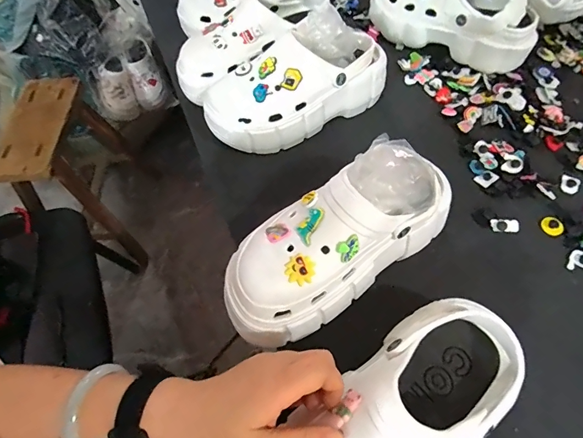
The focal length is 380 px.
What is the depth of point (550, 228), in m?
0.454
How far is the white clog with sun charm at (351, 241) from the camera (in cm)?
37.4
